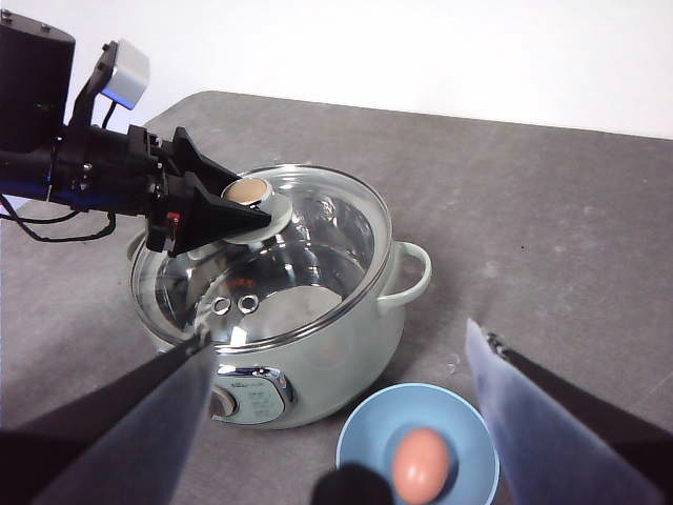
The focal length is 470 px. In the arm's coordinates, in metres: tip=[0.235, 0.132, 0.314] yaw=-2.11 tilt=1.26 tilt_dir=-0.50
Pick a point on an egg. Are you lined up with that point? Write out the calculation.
Egg: at (421, 465)
Going straight down, the gripper lands: below the picture
Error right in the picture ≈ 0.032 m
Error up in the picture ≈ 0.091 m
Picture right, in the arm's axes = (cos(yaw), sin(yaw)) = (cos(-2.11), sin(-2.11)) = (-0.513, -0.858)
Picture up, in the arm's axes = (-sin(yaw), cos(yaw)) = (0.858, -0.513)
Move = error right · picture right + error up · picture up = 0.032 · (-0.513, -0.858) + 0.091 · (0.858, -0.513) = (0.062, -0.074) m
New position = tip + move = (0.235, 0.132) + (0.062, -0.074) = (0.297, 0.058) m
Distance to move = √(0.062² + (-0.074)²) = 0.097 m
Lined up (within 0.02 m)? 0.097 ≥ 0.02, so no
